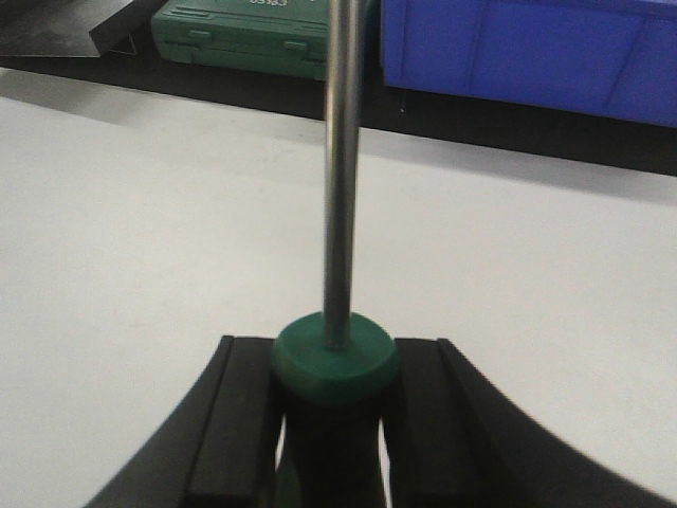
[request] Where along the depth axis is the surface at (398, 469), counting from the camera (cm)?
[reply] 8
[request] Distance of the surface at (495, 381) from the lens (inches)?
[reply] 20
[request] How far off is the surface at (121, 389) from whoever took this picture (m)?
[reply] 0.52
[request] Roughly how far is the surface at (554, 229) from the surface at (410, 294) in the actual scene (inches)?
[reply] 8
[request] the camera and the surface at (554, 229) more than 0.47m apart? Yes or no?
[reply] yes
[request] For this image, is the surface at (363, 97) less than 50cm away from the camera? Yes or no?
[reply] no
